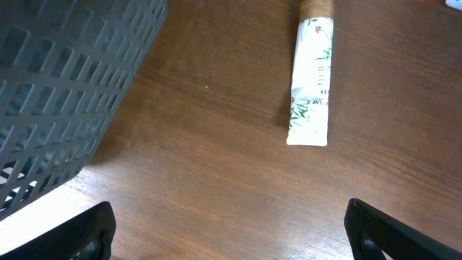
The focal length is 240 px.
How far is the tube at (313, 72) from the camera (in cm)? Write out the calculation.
Real span ≈ 5.1 cm
Edges: (293, 71), (330, 73)
Apparent span = √((330 - 293)² + (73 - 71)²) = 37 px
Distance = focal length · real span / apparent span = 240 · 5.1 / 37 = 33.1 cm
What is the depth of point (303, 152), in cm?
38.0
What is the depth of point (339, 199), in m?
0.38
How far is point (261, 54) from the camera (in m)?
0.37
